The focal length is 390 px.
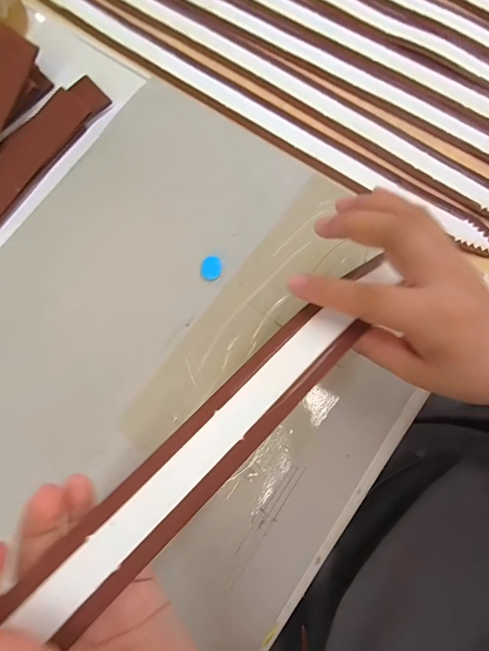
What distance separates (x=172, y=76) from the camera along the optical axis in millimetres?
406

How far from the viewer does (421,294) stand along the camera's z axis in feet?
0.634

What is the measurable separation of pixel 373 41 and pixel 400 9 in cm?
5.3

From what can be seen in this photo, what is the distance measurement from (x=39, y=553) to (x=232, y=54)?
448 mm

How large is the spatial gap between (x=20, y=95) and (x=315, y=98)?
10.79 inches

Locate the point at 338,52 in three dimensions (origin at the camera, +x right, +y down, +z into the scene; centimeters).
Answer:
(9.6, -27.3, 40.2)

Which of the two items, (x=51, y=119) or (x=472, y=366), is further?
(x=51, y=119)

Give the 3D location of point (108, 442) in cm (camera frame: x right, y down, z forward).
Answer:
(-10.8, 9.5, 32.3)

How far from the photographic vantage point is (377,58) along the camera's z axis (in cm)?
39.5

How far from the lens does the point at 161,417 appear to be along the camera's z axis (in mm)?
320

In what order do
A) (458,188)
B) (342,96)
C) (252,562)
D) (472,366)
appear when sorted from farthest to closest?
(342,96), (458,188), (252,562), (472,366)

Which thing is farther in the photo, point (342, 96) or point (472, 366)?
point (342, 96)

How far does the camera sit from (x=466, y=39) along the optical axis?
0.397 metres

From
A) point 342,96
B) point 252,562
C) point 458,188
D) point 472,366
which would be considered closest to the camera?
point 472,366

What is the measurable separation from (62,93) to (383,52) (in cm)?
31.3

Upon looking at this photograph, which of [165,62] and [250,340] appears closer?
[250,340]

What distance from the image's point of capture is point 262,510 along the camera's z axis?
0.292m

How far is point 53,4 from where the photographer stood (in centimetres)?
44.1

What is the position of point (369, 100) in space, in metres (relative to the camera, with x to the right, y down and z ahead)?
(0.123, -0.217, 0.384)

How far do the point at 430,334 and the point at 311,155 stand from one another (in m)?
0.242

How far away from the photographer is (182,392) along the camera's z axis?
32.2cm

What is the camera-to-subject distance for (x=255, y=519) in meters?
0.290

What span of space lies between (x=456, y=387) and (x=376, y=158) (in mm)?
243
